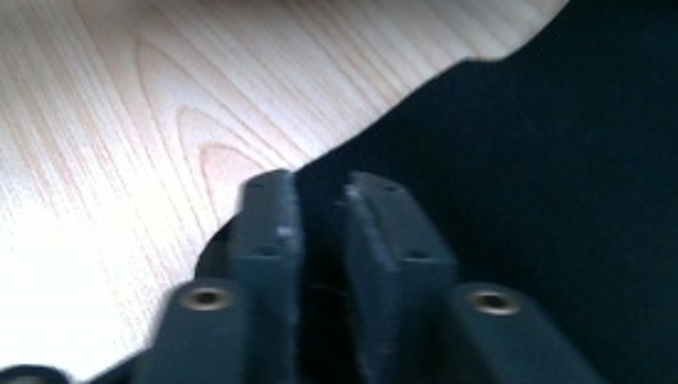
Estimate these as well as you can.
The camera sees the point at (178, 109) at a depth of 14.9 centimetres.
From the lens, the point at (40, 267) is about 12.4 centimetres away.
In camera coordinates, the sock at (590, 188) has a depth of 12.9 centimetres.
The depth gap between the point at (279, 235) and the farther point at (435, 158) is 5.7 centimetres.
When the point at (287, 70) and the point at (191, 336) are compared by camera distance, the farther is the point at (287, 70).
The point at (363, 25) sits 16.9 centimetres from the camera.
